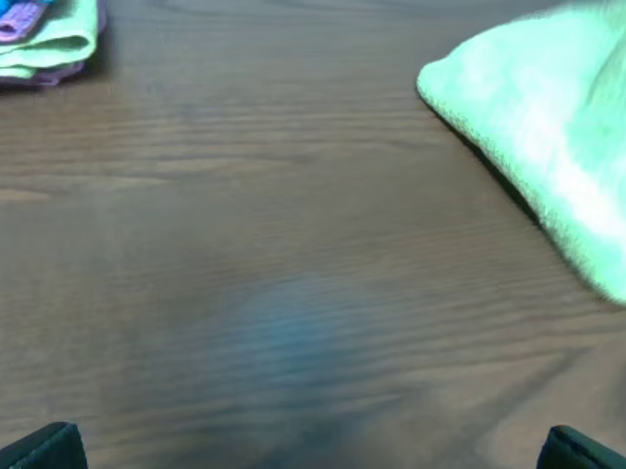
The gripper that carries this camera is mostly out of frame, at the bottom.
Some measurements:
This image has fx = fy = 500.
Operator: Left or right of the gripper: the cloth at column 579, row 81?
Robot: right
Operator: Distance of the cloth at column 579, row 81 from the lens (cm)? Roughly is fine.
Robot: 36
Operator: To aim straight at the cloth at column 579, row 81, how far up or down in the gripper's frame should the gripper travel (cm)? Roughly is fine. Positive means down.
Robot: -4
